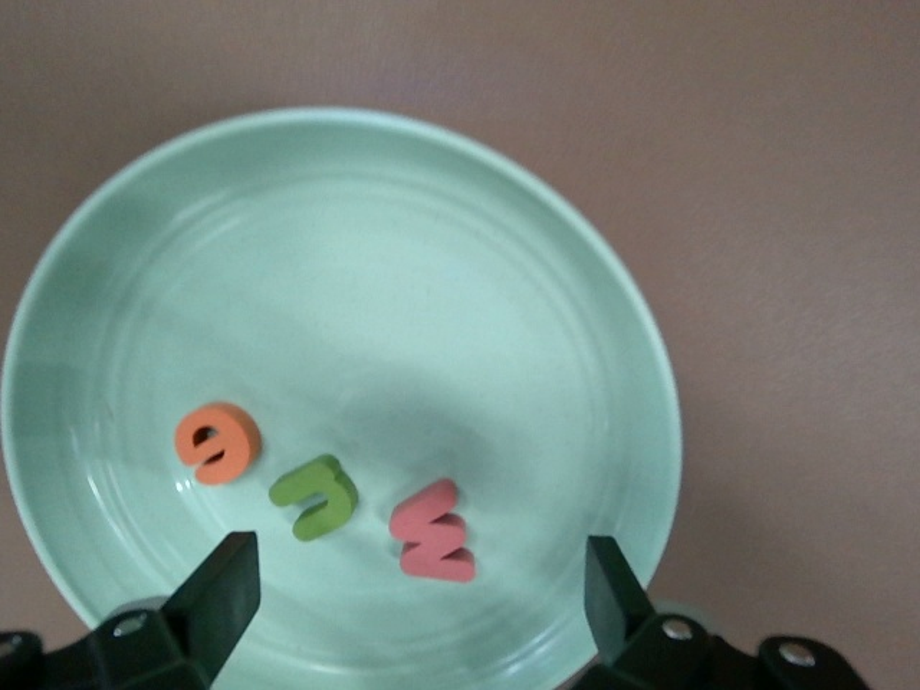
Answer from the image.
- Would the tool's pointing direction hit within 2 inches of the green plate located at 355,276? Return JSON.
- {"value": false}
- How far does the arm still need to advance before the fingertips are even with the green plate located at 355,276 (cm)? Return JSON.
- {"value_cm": 1.7}
